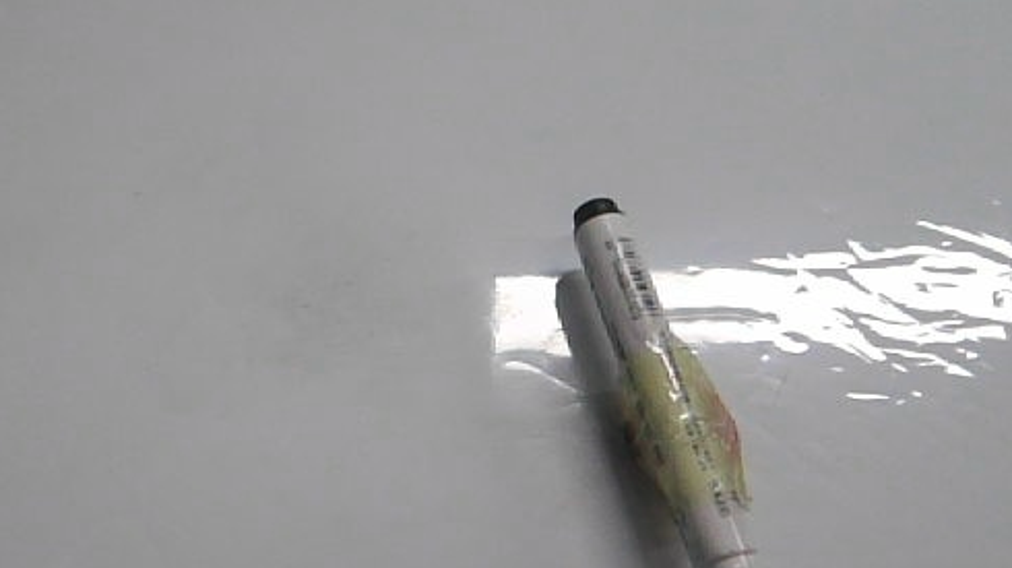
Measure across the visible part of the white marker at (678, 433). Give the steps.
Physical size ≈ 2.8 cm
Endpoints: (638, 454), (727, 410)
Apparent size = √((727 − 638)² + (454 − 410)²) = 99 px
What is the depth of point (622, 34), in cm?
35.1
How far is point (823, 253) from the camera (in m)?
0.314
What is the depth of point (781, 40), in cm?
35.0
